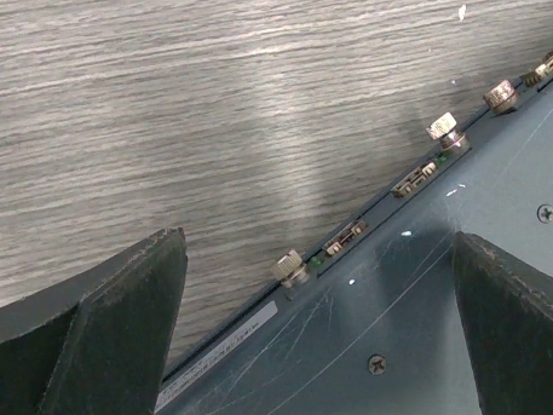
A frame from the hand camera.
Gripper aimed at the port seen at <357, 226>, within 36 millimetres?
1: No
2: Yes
2
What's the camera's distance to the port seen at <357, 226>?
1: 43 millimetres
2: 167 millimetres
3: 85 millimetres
2
